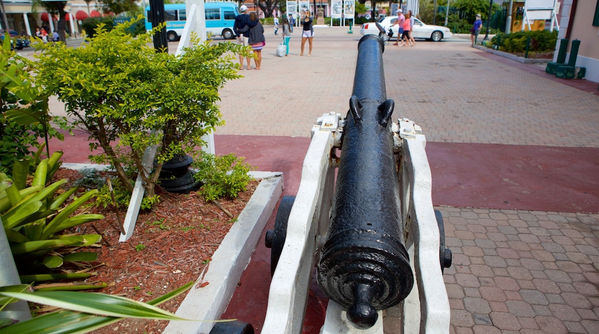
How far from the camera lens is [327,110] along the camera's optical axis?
8.65 meters

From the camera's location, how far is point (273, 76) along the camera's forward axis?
13.0 m

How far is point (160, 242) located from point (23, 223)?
0.99 m

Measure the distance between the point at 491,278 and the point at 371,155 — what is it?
77.1 inches

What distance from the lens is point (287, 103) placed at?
938 centimetres

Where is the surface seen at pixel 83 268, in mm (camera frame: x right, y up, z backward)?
(-1488, -699, -2914)

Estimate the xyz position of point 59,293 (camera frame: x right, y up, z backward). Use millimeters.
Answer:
(-656, -346, -1159)

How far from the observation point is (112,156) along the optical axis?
335cm

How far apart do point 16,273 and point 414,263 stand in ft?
5.79

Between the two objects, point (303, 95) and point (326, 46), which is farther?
point (326, 46)

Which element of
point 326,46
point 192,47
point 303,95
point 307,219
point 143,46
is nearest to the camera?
point 307,219

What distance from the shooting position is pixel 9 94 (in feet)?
12.0

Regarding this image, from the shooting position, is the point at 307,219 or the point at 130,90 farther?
the point at 130,90

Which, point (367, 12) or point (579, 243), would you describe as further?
point (367, 12)

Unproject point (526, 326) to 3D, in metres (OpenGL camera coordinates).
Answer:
(1.51, -1.06, -2.82)

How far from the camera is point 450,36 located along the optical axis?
87.1 ft

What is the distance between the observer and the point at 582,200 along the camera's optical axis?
183 inches

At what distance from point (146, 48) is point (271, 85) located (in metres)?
8.44

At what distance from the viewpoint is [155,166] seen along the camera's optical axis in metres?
3.84

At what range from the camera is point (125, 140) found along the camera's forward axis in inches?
122

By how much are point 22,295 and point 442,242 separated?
7.56ft

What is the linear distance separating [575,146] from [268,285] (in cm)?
555

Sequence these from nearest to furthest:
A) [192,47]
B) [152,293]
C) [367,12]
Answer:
[152,293], [192,47], [367,12]
